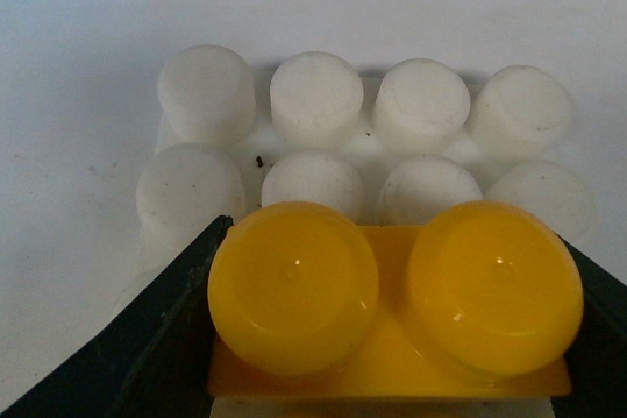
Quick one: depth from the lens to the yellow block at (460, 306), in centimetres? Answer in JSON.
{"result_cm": 6.3}

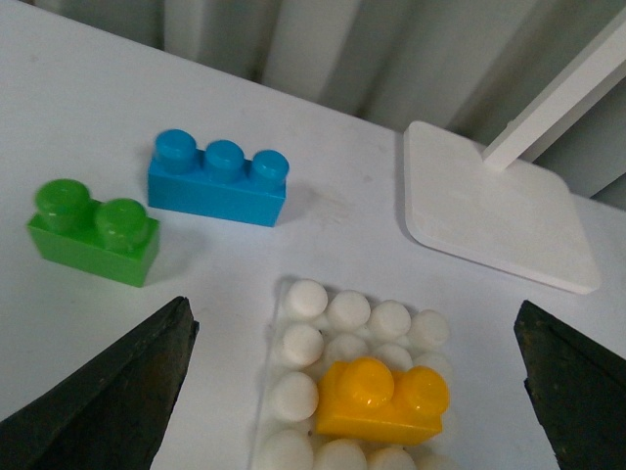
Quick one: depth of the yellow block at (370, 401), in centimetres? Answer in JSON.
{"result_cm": 19.0}

